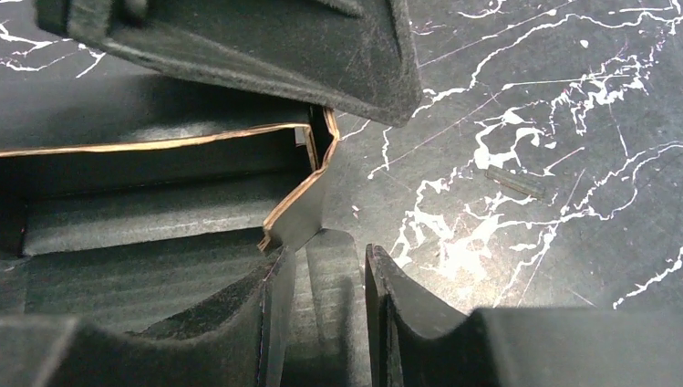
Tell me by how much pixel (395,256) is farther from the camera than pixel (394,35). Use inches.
approximately 3.2 inches
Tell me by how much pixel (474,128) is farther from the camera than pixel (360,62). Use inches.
approximately 4.2 inches
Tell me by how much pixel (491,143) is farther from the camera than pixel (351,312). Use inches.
approximately 1.4 inches
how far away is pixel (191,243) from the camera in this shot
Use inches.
approximately 6.8 inches
